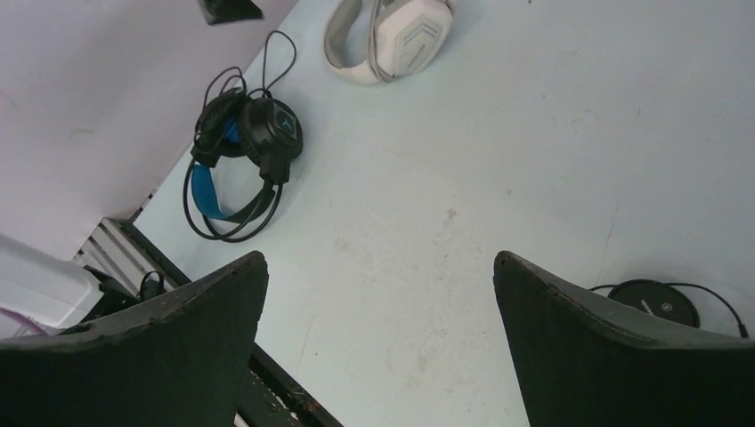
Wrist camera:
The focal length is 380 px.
- Moving forward 200 mm along where it's aimed, does the hand stay short of the slim black headphones near (247, 126)?
- Yes
- Should the TCP slide left or right to align with the slim black headphones near (247, 126)?
- Left
- Am I, at my fingertips, closer than 570 mm to the white headphones near (409, 27)?
- Yes
